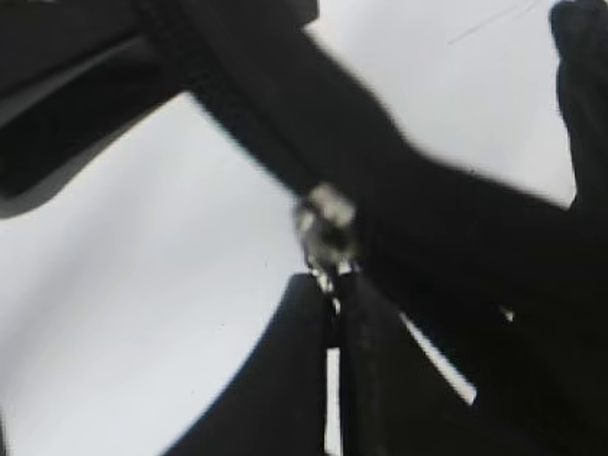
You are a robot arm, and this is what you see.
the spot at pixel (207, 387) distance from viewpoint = 34 cm.
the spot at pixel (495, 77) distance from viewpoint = 31 cm.
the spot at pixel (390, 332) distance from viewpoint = 10 cm.
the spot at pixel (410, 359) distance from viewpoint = 9 cm.
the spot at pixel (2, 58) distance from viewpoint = 11 cm.
